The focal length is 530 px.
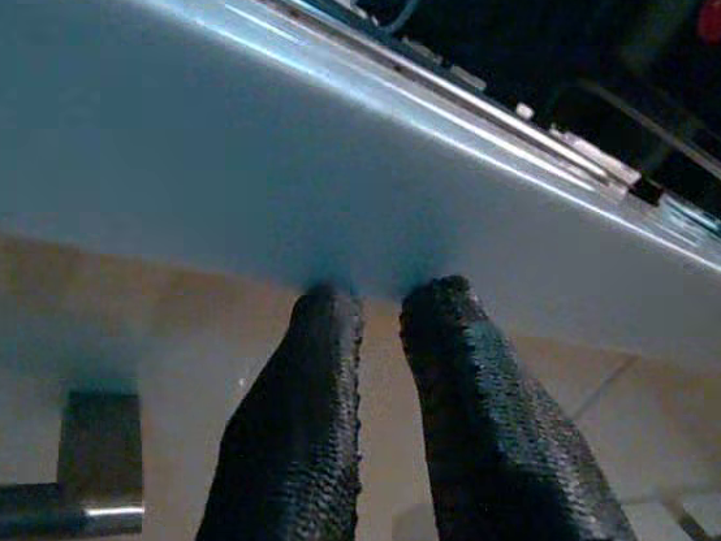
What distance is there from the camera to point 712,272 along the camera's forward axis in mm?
147

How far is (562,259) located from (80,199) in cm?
9.7

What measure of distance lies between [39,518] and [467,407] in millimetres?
90

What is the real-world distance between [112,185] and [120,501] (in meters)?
0.073

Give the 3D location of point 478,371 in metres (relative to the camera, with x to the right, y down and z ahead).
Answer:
(0.016, 0.013, 0.070)

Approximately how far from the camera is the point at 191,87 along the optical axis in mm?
65

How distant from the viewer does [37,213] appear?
0.233 feet

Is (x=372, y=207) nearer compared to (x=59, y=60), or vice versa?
(x=59, y=60)

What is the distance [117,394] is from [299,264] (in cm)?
6.0

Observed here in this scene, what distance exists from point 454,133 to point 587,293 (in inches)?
2.52

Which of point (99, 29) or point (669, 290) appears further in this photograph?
point (669, 290)

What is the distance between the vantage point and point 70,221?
7.3 cm

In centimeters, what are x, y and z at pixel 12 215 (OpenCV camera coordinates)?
(-4.8, -0.8, 7.0)

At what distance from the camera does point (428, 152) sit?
0.087m

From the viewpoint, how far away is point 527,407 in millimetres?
65

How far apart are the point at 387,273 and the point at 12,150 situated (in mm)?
64

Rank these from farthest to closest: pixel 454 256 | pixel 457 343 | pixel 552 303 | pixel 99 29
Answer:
pixel 552 303
pixel 454 256
pixel 457 343
pixel 99 29

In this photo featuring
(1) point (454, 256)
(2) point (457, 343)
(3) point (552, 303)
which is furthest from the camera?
(3) point (552, 303)

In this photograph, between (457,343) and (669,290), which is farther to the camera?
(669,290)

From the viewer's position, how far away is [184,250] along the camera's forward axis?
0.277 feet

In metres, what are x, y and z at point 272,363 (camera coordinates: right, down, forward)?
(-0.013, 0.014, 0.078)

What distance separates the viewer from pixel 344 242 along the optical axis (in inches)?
3.69

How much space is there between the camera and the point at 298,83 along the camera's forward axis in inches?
2.79
